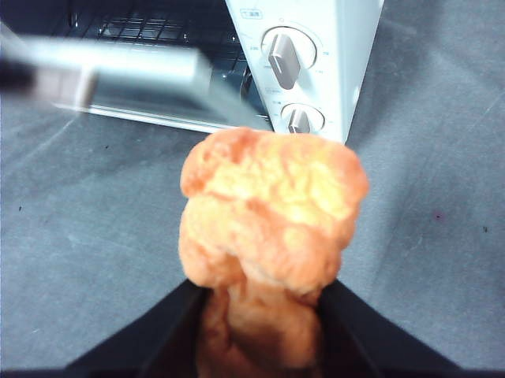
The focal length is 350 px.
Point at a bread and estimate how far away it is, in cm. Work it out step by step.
Location: (271, 213)
Edge pixels: (179, 251), (340, 255)
Size in pixels = √((340 - 179)² + (255 - 251)²) = 161 px
Actual size ≈ 4.1 cm
Depth = focal length · actual size / size in pixels = 350 · 4.1 / 161 = 8.9 cm
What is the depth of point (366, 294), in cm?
30.5
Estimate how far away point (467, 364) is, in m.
0.267
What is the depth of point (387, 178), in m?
0.346
